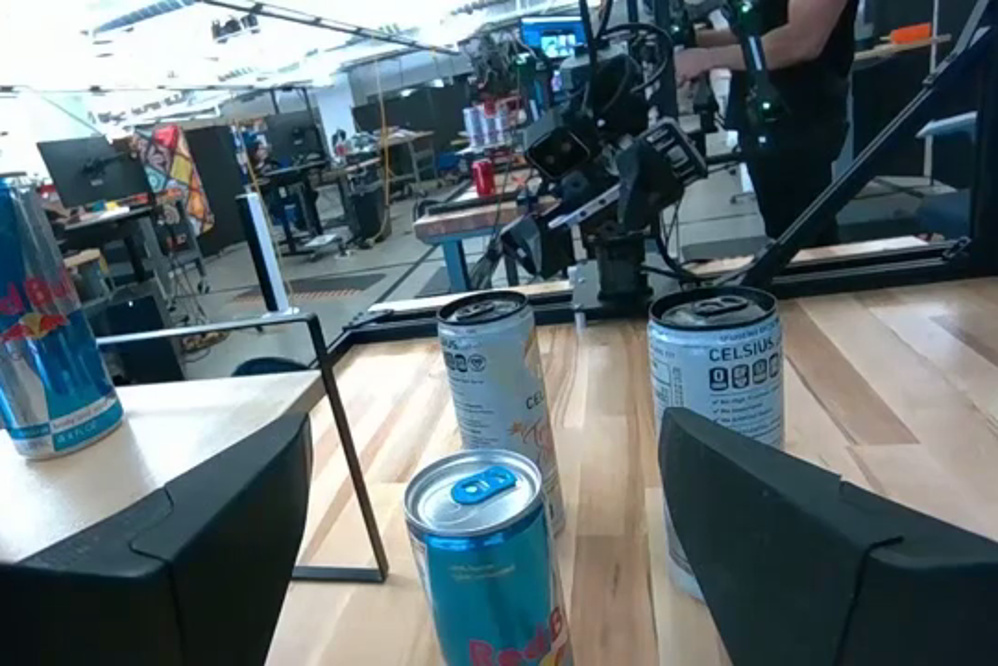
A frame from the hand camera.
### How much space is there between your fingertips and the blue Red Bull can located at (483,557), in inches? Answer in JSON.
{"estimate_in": 4.3}

